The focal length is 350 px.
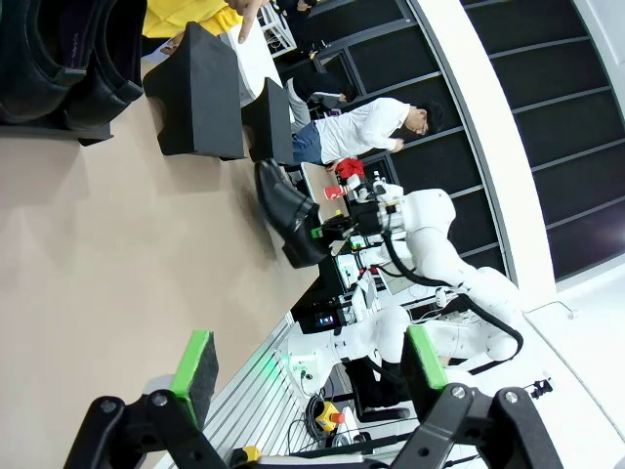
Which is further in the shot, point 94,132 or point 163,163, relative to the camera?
point 163,163

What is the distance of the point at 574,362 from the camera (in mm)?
2533

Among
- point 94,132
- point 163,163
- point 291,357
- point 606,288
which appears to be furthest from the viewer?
point 606,288

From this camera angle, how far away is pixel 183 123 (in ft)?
1.76

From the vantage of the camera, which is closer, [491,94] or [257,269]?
[257,269]

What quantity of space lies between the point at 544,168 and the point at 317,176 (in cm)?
336.3

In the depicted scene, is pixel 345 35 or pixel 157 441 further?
pixel 345 35

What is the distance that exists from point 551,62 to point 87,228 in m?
5.17

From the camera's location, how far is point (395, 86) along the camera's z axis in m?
4.26

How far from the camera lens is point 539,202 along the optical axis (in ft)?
12.91

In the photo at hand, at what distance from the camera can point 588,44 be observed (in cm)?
322.1

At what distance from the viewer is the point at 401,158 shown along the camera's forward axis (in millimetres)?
4482

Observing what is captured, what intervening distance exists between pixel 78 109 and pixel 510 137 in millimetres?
4657

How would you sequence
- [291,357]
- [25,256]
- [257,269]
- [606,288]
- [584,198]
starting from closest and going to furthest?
1. [25,256]
2. [257,269]
3. [291,357]
4. [606,288]
5. [584,198]

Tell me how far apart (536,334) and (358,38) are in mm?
4328

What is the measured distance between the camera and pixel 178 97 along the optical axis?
53.1cm

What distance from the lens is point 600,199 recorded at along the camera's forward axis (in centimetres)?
367.2

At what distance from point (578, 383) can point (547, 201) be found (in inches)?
99.19

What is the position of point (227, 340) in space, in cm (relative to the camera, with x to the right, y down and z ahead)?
(-14.3, 16.9, 57.0)

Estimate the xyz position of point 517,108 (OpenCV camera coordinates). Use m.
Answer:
(2.605, -1.662, 3.768)

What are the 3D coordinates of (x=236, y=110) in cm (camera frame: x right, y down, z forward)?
(-15.8, -27.1, 70.3)

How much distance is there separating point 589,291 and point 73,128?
505.1 cm

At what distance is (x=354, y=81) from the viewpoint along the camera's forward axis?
4.42m
